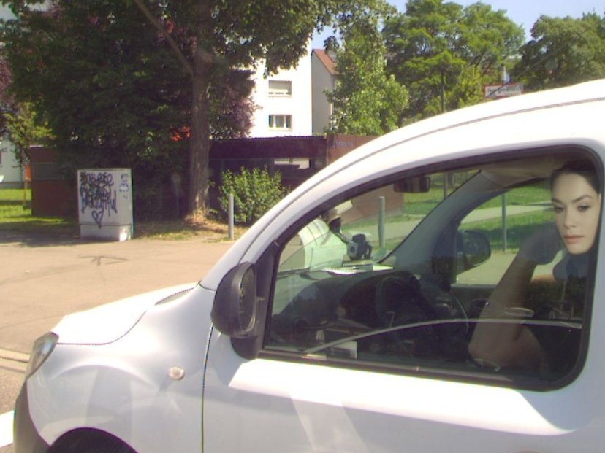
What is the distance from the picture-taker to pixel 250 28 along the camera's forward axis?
1551 cm

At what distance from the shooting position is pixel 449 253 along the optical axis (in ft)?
11.1

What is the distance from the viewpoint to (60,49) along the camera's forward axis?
604 inches

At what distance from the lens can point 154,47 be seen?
17216 mm

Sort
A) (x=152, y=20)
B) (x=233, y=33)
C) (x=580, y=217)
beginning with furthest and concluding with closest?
(x=233, y=33) > (x=152, y=20) > (x=580, y=217)

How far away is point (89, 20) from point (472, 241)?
16.7 meters

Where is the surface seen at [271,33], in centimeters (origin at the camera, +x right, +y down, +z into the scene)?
(-65, -386, 1462)

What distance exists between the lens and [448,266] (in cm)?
334

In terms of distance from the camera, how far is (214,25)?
15.2 meters

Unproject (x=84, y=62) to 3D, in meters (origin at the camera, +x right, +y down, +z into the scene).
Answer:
(-4.80, -3.47, 15.39)

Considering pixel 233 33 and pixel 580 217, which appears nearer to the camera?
pixel 580 217

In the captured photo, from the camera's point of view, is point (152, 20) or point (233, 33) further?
point (233, 33)

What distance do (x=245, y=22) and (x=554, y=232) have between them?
14.6 meters

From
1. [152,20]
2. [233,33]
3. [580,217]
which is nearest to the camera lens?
[580,217]

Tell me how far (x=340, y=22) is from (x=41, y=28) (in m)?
7.52

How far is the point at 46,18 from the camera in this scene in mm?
16030

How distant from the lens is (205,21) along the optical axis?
600 inches

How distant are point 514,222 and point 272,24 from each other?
48.4ft

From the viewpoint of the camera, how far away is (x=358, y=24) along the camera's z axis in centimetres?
1820

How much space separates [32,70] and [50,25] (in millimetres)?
1201

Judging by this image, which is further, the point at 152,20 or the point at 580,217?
the point at 152,20

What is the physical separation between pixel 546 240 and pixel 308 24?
15.5m

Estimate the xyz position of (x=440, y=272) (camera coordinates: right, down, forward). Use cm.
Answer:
(65, 20, 341)
